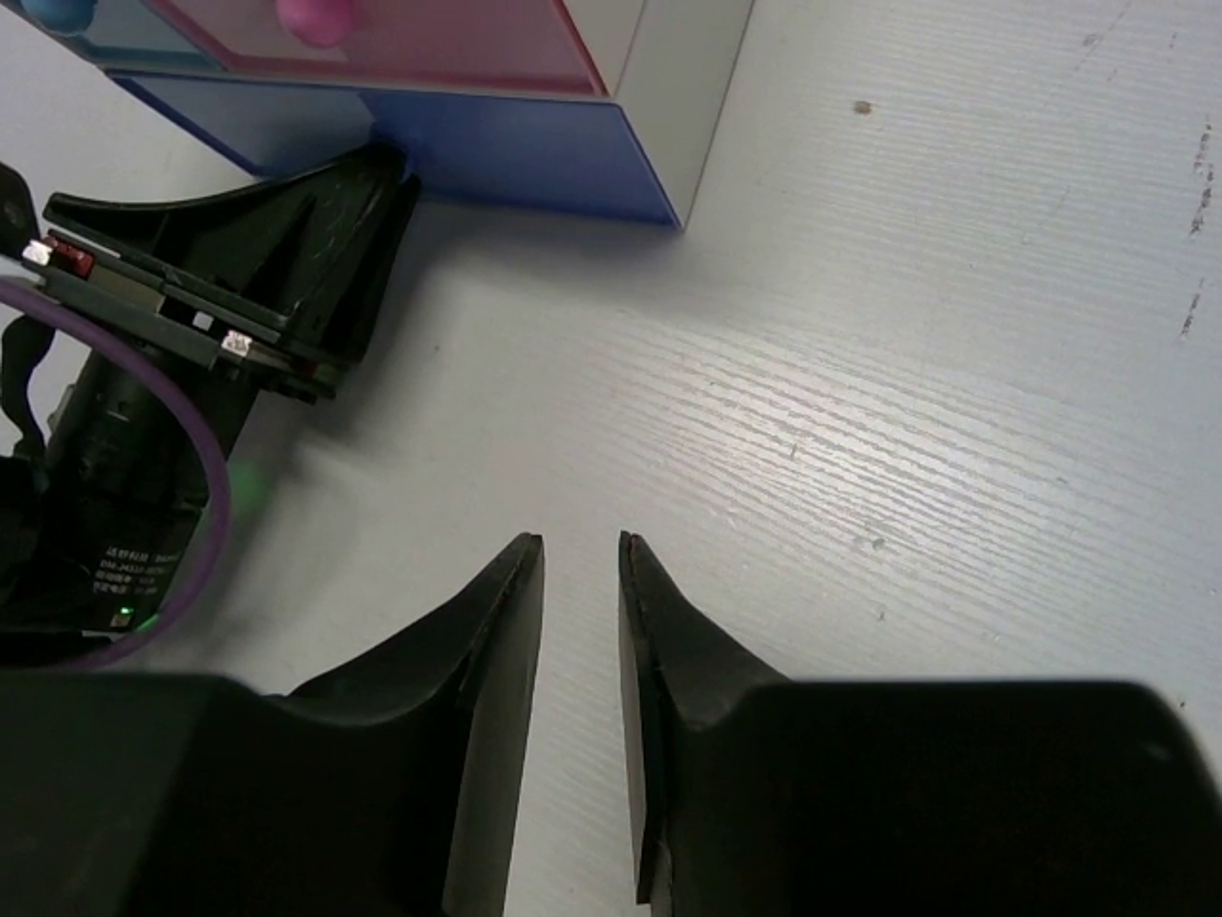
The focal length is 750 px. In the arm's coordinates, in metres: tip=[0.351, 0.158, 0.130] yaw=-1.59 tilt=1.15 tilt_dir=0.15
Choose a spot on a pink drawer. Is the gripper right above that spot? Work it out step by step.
Pink drawer: at (524, 46)
Where the gripper would land: (705, 592)
Error right in the picture: about -0.025 m
Error up in the picture: about 0.139 m
Picture right, in the arm's axes = (cos(yaw), sin(yaw)) = (cos(-1.59), sin(-1.59)) = (-0.019, -1.000)
Picture up, in the arm's axes = (-sin(yaw), cos(yaw)) = (1.000, -0.019)
Move = error right * picture right + error up * picture up = -0.025 * (-0.019, -1.000) + 0.139 * (1.000, -0.019) = (0.139, 0.022) m
Target = tip + move = (0.351, 0.158) + (0.139, 0.022) = (0.490, 0.180) m
Distance to move = sqrt(0.139^2 + 0.022^2) = 0.141 m
Lined up (within 0.02 m)? 0.141 >= 0.02, so no
